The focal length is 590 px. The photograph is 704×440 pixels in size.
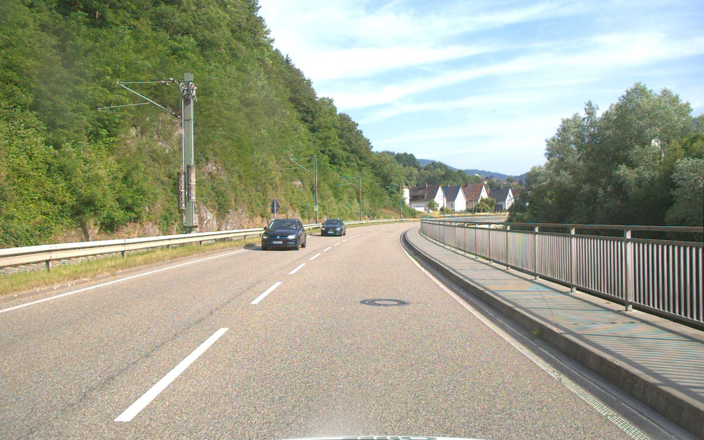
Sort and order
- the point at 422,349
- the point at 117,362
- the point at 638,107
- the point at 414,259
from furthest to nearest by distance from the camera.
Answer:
1. the point at 638,107
2. the point at 414,259
3. the point at 422,349
4. the point at 117,362

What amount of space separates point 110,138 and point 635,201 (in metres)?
39.0

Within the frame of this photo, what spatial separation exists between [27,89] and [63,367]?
3120 centimetres

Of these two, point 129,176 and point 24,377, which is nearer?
point 24,377

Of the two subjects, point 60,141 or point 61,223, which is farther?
point 60,141

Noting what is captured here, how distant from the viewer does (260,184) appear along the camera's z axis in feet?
225

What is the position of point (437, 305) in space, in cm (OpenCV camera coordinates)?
(144, 154, 1071)

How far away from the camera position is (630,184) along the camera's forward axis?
47949mm

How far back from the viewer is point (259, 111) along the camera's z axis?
237ft

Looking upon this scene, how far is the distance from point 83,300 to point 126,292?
1.27 metres

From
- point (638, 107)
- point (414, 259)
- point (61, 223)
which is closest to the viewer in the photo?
point (414, 259)

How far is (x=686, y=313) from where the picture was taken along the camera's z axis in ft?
23.9

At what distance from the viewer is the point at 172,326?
8.31 m

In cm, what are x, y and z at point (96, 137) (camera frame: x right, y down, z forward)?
(-1585, -459, 3597)

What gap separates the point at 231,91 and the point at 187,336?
187ft

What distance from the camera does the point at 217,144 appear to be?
181 feet

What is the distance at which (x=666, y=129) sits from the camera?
5057cm

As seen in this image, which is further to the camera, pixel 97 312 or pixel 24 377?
pixel 97 312

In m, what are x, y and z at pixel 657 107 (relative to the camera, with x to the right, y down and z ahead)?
(25.48, -8.80, 50.38)

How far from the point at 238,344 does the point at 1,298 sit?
5.37 metres

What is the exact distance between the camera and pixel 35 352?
21.8ft

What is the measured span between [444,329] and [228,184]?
157ft

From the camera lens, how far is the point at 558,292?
432 inches
